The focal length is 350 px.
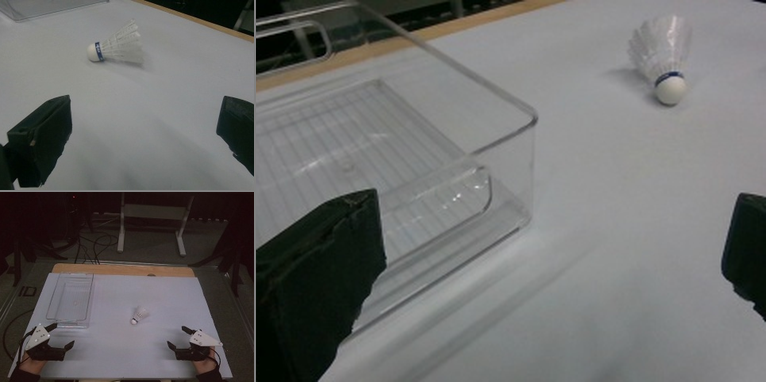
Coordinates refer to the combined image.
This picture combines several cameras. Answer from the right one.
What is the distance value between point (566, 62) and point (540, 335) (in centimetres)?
30.3

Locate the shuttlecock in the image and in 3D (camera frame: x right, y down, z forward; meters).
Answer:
(662,54), at (0.142, -0.127, 0.317)

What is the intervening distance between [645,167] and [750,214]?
191 millimetres

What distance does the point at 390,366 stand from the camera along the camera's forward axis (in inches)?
6.50

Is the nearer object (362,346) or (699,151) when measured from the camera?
(362,346)

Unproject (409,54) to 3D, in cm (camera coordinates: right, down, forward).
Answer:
(-7.7, -10.4, 26.6)

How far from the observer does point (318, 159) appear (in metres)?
0.274

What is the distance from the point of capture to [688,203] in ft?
0.767

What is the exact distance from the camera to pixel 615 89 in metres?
0.339

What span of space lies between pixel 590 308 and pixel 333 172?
0.207m

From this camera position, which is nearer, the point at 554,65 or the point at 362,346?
the point at 362,346

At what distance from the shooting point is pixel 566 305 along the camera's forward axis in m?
0.185

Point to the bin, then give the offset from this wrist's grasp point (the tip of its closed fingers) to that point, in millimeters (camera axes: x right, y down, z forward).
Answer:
(510, 174), offset (-13, -16, 68)

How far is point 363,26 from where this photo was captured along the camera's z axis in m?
0.325

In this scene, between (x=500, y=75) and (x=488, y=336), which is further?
(x=500, y=75)

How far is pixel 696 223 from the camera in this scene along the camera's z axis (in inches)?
8.70

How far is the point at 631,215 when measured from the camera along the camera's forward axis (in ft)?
0.743

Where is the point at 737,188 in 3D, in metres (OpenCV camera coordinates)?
(0.163, -0.002, 0.242)

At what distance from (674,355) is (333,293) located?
16.0 centimetres
